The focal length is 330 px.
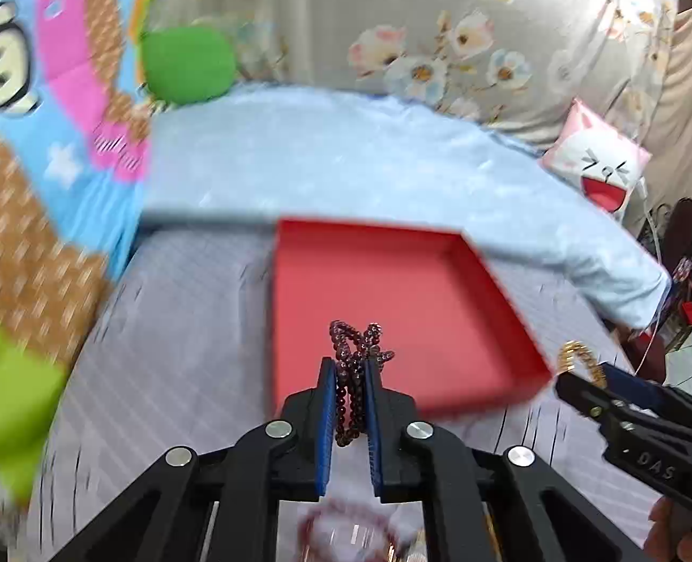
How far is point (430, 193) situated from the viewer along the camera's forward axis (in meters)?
0.530

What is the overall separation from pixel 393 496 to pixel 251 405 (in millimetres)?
203

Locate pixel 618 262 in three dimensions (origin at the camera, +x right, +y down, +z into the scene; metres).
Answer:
(0.595, -0.041, 0.537)

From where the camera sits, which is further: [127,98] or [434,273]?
[127,98]

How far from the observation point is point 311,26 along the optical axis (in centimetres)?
80.1

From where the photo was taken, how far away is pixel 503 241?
462 mm

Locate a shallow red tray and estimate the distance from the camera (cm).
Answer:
[402,281], 39.1 cm

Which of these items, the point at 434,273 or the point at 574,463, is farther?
the point at 434,273

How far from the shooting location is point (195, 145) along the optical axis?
0.513 meters

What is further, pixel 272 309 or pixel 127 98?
pixel 127 98

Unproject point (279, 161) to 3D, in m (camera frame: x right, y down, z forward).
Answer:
(-0.109, -0.197, 0.511)

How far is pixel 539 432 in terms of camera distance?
25.5 cm

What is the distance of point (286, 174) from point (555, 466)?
0.509 metres

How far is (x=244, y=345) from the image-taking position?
28.5cm

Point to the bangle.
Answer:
(584, 355)

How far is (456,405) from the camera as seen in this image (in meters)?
0.226

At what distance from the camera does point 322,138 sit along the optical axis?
638 mm

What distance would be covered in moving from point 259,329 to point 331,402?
0.216 m

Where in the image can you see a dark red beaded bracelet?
[355,361]

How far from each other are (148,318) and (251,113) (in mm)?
633

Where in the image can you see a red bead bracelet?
[343,537]
